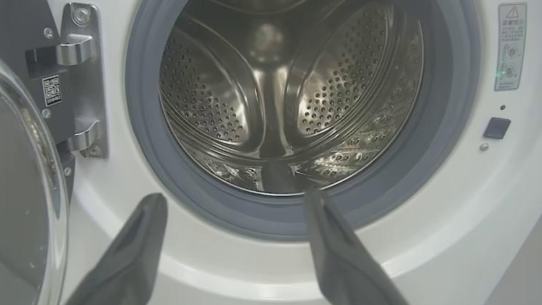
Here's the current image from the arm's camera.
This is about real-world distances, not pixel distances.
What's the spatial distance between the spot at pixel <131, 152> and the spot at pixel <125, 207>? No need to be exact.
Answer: I'd say 6 cm.
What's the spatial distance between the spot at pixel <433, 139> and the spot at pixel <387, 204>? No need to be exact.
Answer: approx 8 cm
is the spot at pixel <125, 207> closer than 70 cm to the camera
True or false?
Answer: True.
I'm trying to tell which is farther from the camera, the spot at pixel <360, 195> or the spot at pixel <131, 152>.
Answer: My answer is the spot at pixel <360, 195>.
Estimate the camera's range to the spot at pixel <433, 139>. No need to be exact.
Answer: Approximately 35 cm.
